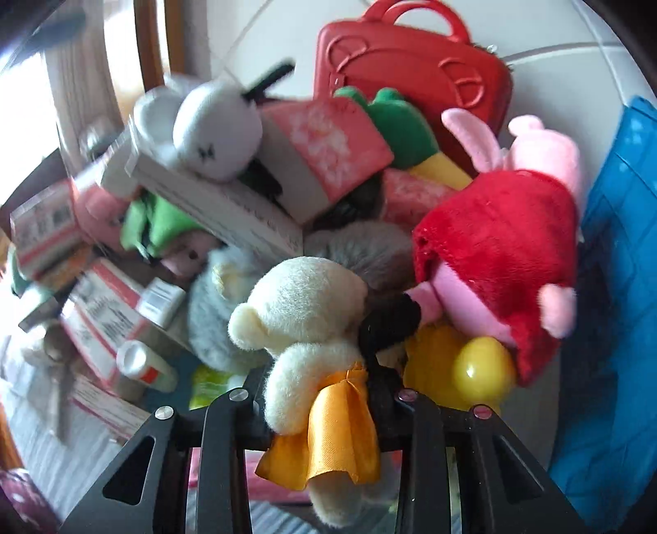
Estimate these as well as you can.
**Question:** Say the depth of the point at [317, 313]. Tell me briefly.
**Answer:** The point at [317, 313] sits about 9.7 centimeters away.

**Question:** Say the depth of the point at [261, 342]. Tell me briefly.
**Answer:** The point at [261, 342] sits about 9.5 centimeters away.

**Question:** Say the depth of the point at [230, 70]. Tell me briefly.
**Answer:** The point at [230, 70] sits about 50.2 centimeters away.

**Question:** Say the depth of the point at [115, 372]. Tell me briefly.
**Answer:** The point at [115, 372] sits about 13.1 centimeters away.

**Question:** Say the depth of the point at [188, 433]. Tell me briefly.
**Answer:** The point at [188, 433] sits about 6.2 centimeters away.

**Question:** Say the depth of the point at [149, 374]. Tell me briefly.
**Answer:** The point at [149, 374] sits about 14.0 centimeters away.

